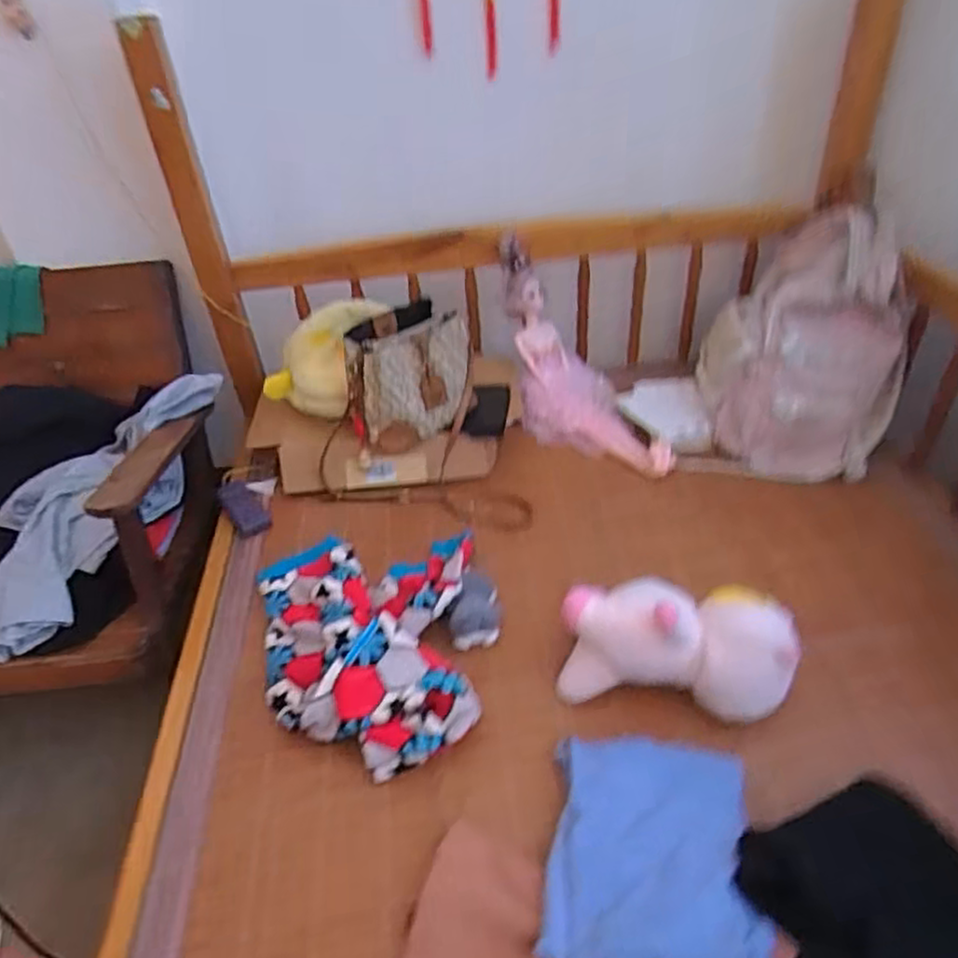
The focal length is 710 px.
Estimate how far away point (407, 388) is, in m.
1.137
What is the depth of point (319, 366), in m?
1.185
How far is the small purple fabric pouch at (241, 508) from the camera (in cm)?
121.5
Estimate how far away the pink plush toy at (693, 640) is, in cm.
87.1
